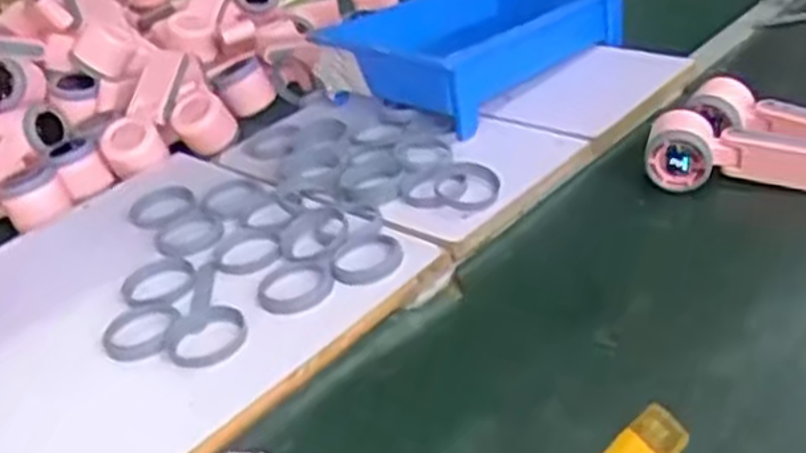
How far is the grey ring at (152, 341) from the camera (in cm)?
73.4
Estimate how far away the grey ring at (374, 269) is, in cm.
78.4
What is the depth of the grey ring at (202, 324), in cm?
72.3
